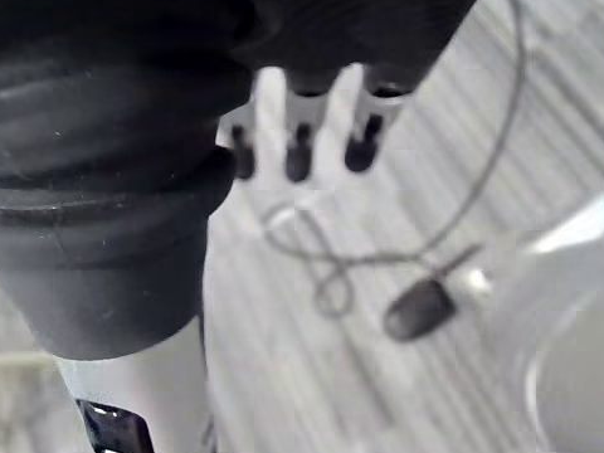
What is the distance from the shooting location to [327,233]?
68.3 cm

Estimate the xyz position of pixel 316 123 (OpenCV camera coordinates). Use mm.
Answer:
(5, -39, 147)

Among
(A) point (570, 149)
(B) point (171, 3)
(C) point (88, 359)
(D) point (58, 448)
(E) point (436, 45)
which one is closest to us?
(B) point (171, 3)

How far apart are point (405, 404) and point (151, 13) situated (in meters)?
0.653

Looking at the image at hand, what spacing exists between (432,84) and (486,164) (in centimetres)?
16.2

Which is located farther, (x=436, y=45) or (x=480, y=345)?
(x=480, y=345)

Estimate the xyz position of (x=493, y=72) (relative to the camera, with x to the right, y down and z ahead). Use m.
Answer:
(0.296, -0.239, 0.604)

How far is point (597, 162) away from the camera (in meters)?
0.533

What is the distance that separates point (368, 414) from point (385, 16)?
64.7 cm

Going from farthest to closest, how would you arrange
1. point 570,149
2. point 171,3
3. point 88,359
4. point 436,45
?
point 570,149 > point 436,45 > point 88,359 > point 171,3

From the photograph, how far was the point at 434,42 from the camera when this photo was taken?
9.5cm

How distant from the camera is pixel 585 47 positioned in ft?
1.829

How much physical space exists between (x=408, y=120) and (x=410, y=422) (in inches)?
18.90

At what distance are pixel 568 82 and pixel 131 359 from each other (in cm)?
68.3

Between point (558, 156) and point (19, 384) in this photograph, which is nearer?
point (558, 156)

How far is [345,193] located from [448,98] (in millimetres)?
224

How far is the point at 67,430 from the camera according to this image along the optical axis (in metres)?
0.894

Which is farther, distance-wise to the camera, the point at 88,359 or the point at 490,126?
the point at 490,126

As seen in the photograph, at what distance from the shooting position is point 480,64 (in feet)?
2.018

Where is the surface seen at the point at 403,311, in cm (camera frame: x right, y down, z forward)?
(16.0, 13.6, 61.4)

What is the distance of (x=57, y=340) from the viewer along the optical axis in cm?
5.8

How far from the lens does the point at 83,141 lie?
4.3 centimetres

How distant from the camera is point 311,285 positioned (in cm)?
68.4
